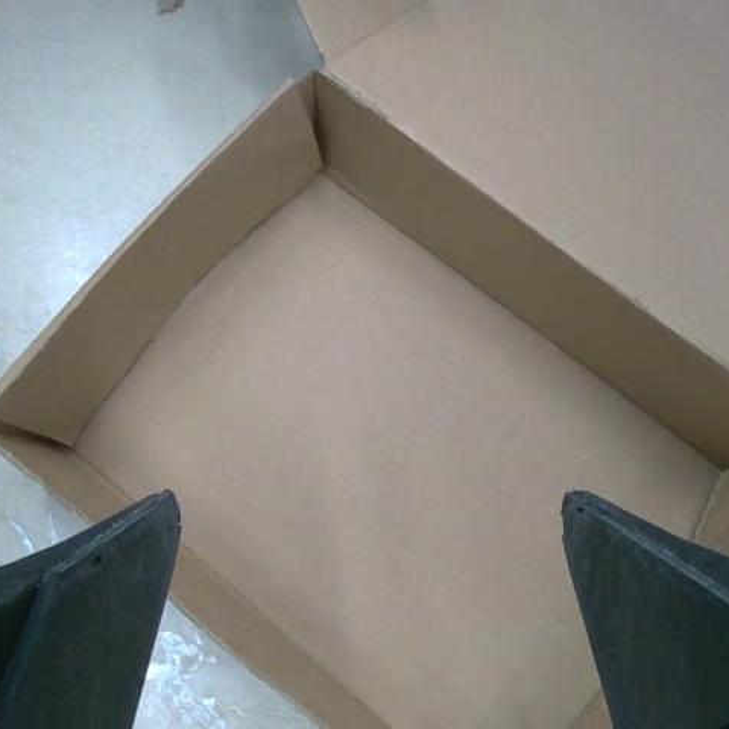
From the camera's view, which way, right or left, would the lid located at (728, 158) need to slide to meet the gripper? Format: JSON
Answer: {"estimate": "left"}
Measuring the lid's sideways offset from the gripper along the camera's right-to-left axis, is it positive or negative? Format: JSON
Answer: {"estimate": "negative"}
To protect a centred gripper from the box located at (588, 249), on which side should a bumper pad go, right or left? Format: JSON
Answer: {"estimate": "right"}
